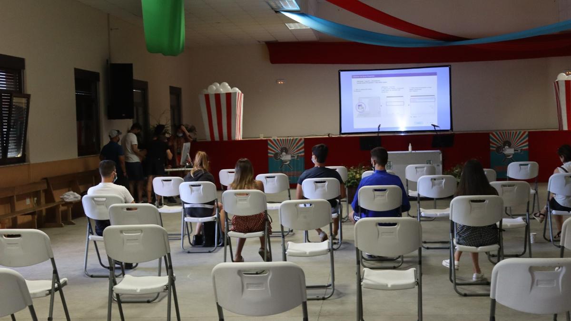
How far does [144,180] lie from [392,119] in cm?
592

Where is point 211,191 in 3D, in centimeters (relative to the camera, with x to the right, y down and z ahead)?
(-78, 33, 631)

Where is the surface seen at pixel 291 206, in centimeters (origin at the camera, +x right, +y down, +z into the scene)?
(5, 36, 459)

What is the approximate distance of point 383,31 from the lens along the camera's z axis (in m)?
15.4

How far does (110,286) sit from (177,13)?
471 cm

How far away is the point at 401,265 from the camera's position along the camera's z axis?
5.52 m

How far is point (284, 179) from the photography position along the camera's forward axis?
7.33 m

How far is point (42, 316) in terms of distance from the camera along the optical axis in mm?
4352

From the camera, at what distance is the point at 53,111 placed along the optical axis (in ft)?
30.2

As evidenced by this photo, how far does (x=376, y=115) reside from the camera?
13.9m

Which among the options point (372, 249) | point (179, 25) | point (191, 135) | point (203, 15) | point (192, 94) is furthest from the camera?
point (192, 94)

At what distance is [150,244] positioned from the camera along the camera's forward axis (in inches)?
143

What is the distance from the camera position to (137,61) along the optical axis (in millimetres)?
12375

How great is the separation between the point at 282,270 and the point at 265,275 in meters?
0.09

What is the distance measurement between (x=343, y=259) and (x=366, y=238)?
2.30 m

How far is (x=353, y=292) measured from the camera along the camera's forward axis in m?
4.75

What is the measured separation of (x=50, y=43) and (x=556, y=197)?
7391mm

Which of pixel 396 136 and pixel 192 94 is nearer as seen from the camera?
pixel 396 136

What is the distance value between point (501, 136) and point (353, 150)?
3049mm

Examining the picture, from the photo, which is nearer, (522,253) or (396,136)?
(522,253)

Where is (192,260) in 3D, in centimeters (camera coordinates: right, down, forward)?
(-95, 103, 614)

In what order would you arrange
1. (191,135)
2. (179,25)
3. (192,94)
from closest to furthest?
(179,25) → (191,135) → (192,94)
